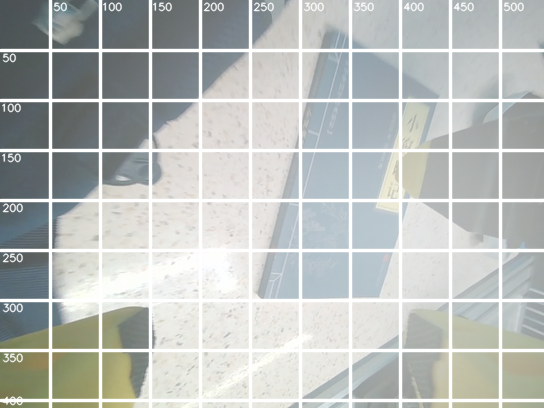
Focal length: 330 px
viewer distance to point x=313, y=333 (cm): 27.6
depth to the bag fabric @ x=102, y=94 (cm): 12.2
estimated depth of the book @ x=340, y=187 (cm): 24.1
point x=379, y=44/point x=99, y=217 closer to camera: point x=99, y=217
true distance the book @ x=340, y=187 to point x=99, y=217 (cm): 15.8
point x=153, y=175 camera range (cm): 17.1
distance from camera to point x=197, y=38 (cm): 13.6
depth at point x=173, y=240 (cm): 19.0
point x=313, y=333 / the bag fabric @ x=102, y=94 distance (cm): 23.6
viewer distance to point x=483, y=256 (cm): 42.9
